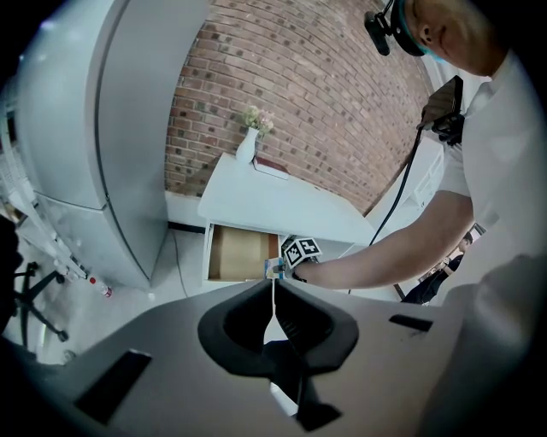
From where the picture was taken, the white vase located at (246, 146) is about 70.1 cm away.
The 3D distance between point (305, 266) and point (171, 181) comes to 106.8 cm.
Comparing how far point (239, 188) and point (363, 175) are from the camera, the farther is point (363, 175).
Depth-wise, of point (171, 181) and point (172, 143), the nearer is point (172, 143).
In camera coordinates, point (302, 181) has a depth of 103.1 cm.
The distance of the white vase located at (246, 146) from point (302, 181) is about 52.8 cm.
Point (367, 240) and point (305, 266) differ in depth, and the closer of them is point (305, 266).
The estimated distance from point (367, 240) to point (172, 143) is 144.5 cm.
